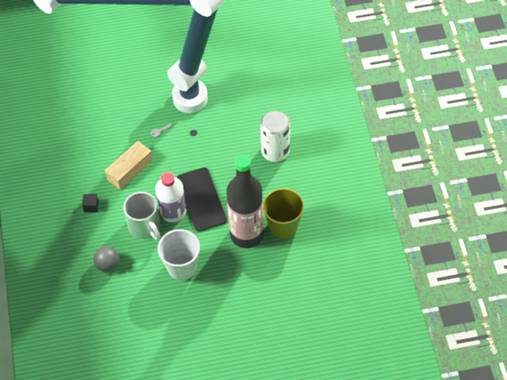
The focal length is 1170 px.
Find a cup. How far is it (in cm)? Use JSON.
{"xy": [179, 253], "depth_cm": 259.0}
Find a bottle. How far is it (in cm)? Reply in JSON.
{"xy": [170, 198], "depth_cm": 256.0}
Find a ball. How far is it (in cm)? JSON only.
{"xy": [106, 259], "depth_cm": 253.9}
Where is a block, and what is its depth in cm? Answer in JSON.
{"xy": [90, 203], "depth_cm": 264.1}
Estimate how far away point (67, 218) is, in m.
2.657
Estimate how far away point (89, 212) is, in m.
2.664
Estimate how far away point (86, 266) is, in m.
2.591
